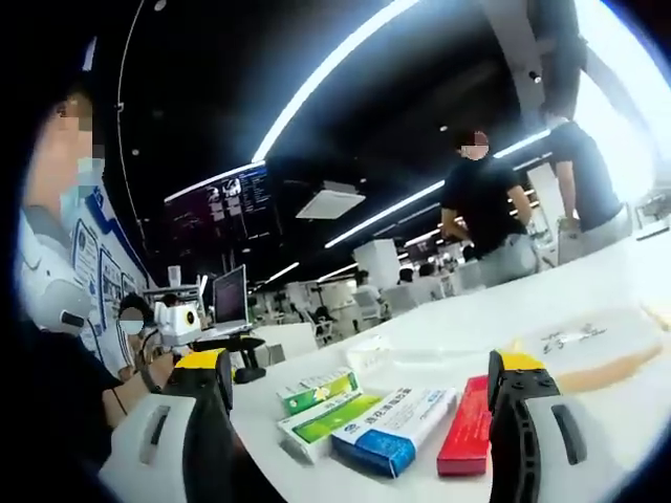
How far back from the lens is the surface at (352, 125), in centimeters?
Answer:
approximately 250.9 centimeters
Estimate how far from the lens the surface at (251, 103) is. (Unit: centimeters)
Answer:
approximately 174.0 centimeters
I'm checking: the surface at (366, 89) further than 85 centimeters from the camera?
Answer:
yes
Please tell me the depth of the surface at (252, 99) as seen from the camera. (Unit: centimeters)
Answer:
approximately 169.9 centimeters
